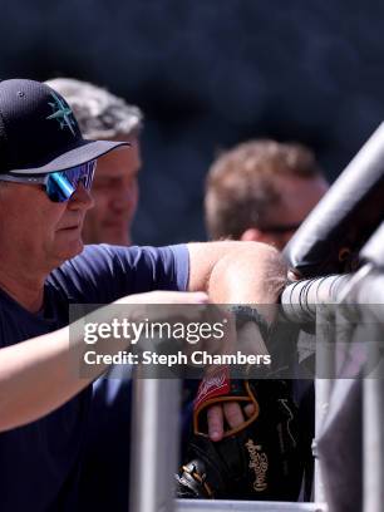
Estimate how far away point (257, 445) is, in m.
9.879
